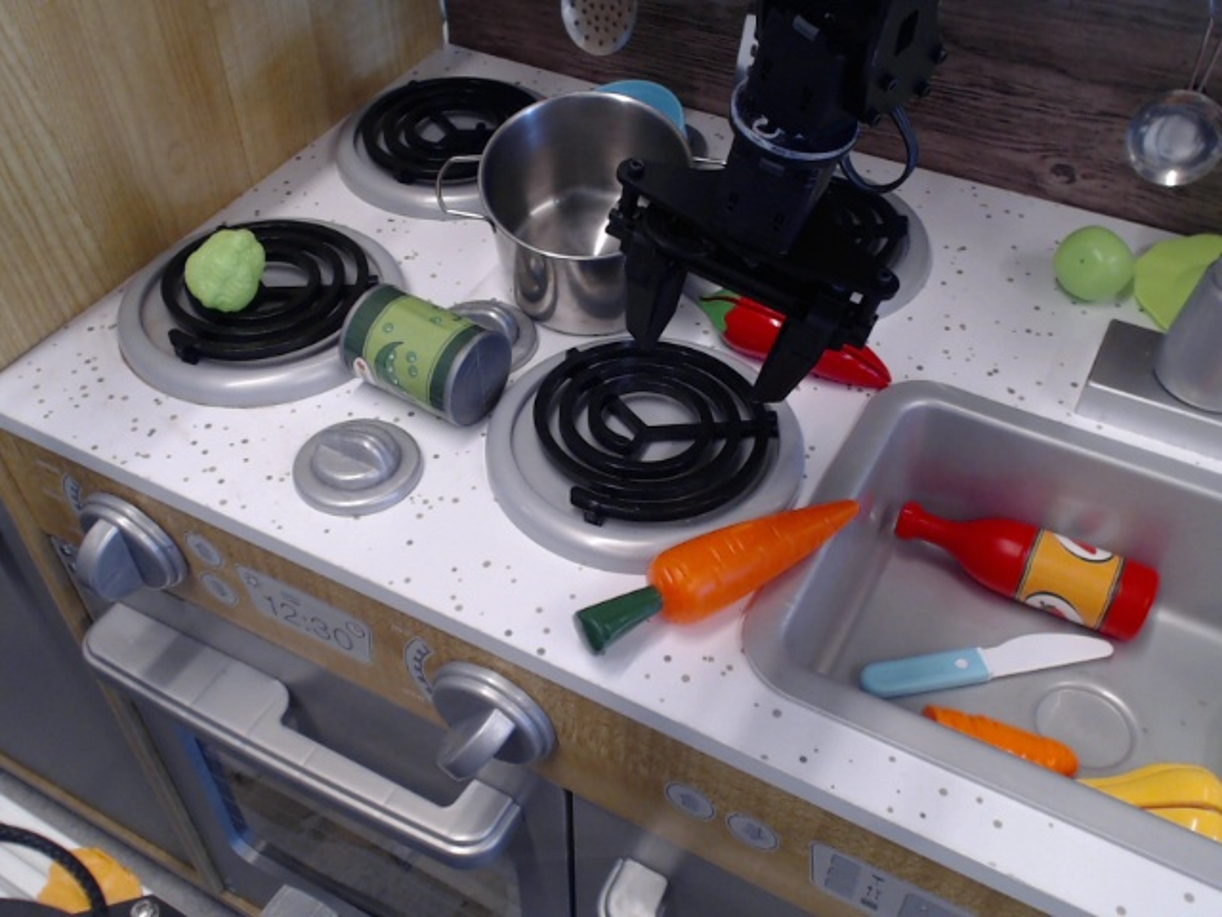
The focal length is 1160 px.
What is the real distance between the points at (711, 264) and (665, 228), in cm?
2.1
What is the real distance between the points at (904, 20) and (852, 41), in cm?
1.9
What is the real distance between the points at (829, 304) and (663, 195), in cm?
6.7
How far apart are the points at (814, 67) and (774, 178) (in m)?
0.042
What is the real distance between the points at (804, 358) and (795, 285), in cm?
2.5
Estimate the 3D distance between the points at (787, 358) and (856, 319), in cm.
2.7
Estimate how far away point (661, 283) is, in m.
0.424
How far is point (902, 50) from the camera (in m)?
0.326
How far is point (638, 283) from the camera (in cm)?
41.6
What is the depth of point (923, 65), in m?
0.340
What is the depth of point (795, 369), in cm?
41.2
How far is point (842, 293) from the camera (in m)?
0.395
